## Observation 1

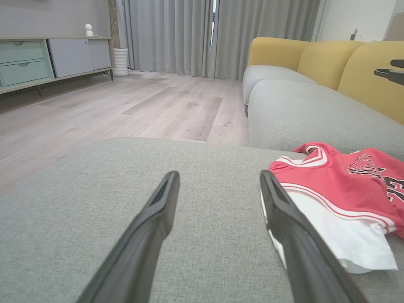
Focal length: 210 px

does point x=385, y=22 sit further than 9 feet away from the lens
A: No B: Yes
A
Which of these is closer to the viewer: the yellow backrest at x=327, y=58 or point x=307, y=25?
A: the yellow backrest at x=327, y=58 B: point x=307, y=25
A
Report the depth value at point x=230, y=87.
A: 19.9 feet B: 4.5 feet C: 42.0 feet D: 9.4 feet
D
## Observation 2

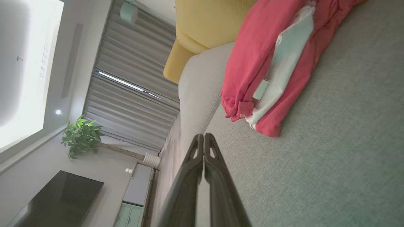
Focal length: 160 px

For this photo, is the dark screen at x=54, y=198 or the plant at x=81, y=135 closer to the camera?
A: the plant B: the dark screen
B
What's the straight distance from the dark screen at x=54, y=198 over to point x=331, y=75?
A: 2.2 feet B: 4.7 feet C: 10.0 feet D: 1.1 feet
C
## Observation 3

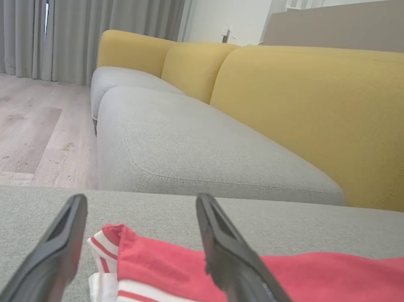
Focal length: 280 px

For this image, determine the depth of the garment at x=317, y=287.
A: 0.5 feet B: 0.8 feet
B
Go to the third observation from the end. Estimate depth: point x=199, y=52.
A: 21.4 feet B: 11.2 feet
B
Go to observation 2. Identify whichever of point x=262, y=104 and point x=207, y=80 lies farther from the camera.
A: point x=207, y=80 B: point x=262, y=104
A
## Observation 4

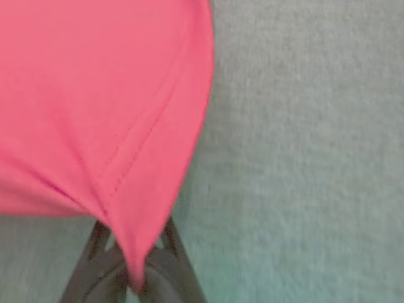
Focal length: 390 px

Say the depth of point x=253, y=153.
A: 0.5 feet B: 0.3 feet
A
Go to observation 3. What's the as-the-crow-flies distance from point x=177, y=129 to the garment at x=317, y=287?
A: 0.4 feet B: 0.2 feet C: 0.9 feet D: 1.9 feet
D
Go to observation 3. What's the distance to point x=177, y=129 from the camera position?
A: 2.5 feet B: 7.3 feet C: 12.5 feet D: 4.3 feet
A
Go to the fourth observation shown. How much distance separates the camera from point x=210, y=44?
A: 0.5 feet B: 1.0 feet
A
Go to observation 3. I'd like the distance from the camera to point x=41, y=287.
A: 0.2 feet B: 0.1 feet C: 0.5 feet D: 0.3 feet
A
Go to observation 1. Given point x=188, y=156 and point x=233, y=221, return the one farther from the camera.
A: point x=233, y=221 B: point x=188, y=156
B
